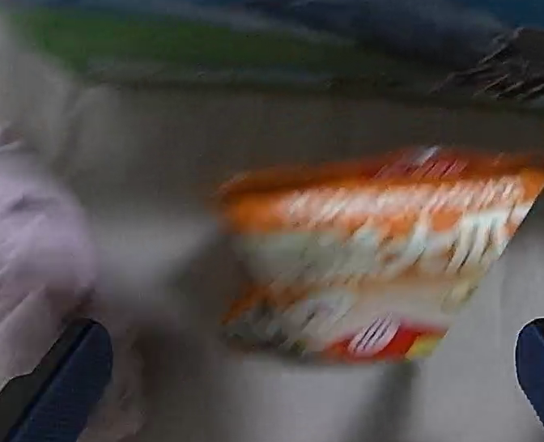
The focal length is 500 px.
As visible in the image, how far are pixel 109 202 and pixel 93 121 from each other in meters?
0.027

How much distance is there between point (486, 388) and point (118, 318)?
119 mm

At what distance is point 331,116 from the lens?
0.148m

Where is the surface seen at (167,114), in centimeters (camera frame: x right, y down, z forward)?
(-3.3, -3.3, 14.9)

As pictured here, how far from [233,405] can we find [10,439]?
85 mm

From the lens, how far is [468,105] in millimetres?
143

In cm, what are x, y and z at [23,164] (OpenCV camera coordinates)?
(-8.2, -1.7, 14.8)

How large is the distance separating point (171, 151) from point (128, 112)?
0.065 ft

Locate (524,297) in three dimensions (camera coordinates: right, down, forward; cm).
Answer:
(8.1, 2.6, 14.4)

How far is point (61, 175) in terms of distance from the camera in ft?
0.493

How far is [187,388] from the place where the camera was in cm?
14.7

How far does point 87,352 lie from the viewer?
10.7cm

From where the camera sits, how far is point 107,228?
14.9cm

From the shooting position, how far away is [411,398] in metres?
0.144

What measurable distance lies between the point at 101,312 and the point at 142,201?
38 mm

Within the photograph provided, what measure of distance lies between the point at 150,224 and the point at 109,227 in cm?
1.4

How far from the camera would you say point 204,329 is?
148 mm

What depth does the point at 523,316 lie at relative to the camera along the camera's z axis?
144 mm
